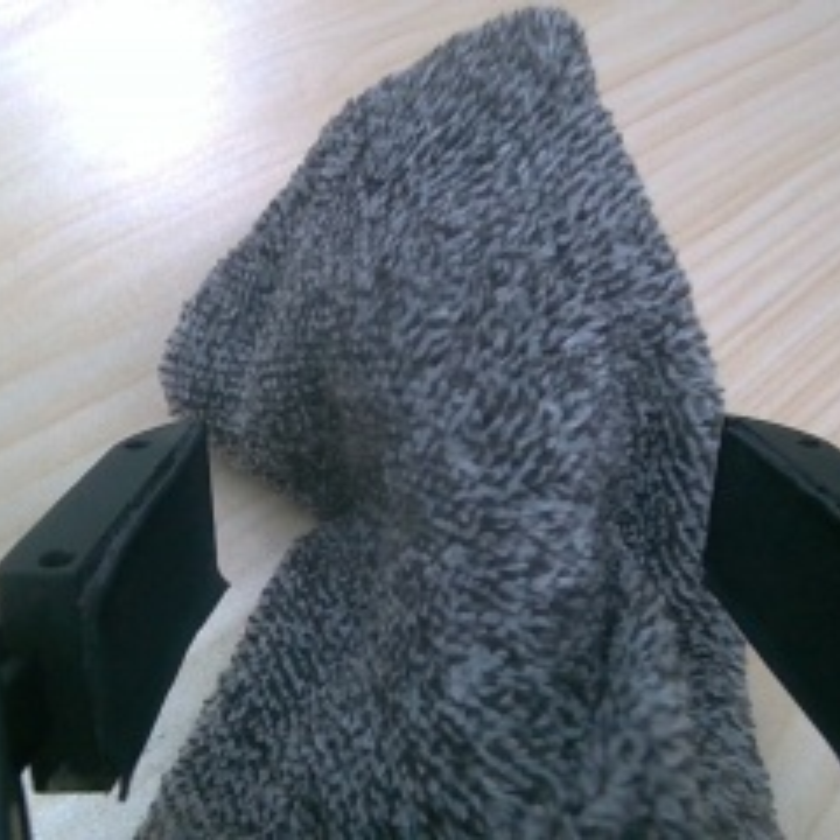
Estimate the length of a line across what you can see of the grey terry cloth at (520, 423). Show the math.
Actual size ≈ 8.3 cm
Endpoints: (208, 423), (719, 423)
Apparent size = 719 - 208 = 511 px
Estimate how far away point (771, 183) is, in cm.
20.5
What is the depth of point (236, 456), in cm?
13.3
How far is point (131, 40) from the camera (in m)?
0.213
